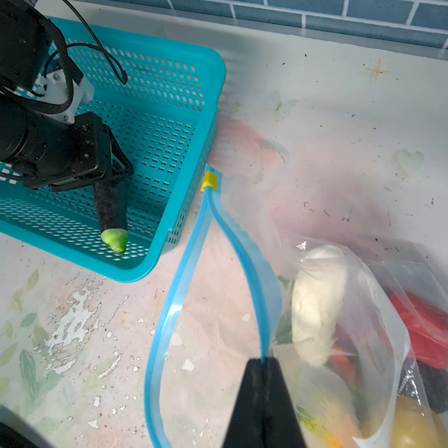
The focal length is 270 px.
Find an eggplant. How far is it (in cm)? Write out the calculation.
Location: (111, 214)
Edges: (110, 179), (110, 248)
Span in the image = 248 - 179 = 69 px
Physical span: about 7.8 cm
Distance = focal length * physical span / span in the image = 270 * 7.8 / 69 = 30.5 cm
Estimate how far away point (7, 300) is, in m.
0.41
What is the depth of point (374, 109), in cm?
39.4
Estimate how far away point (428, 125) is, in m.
0.38
